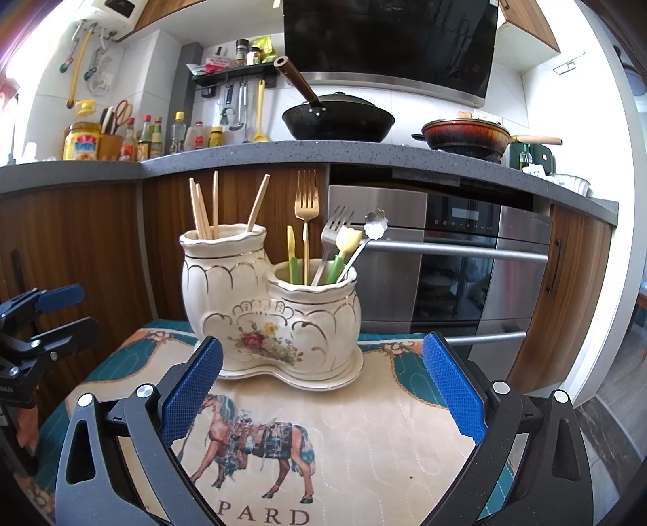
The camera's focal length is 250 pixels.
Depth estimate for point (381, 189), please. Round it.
18 in
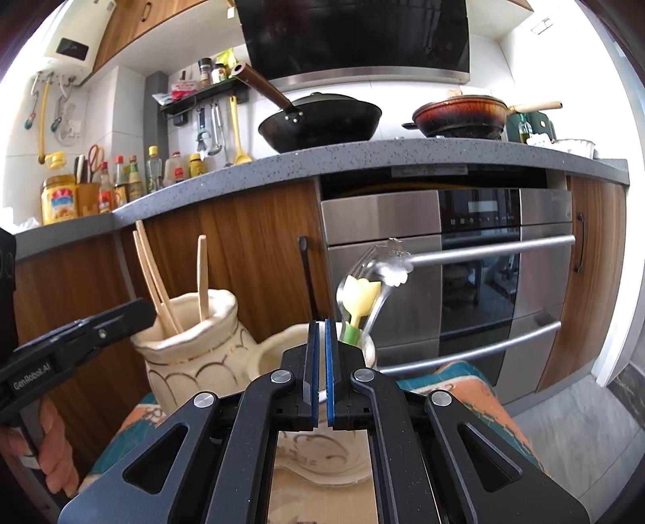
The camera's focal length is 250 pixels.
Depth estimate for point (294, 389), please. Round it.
3 in
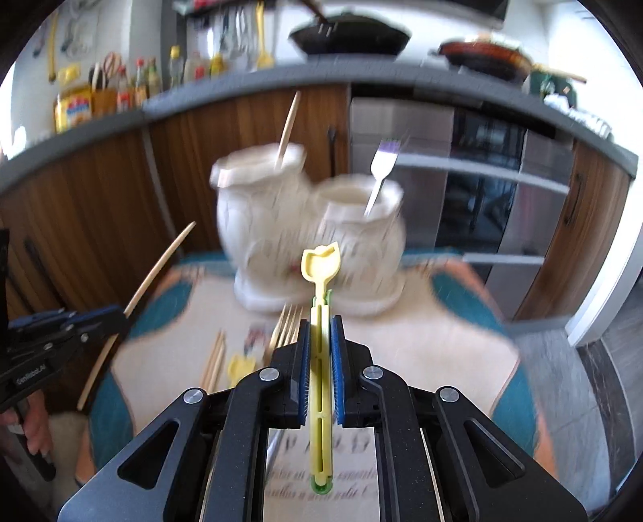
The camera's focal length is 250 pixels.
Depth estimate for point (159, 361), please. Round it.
8 in
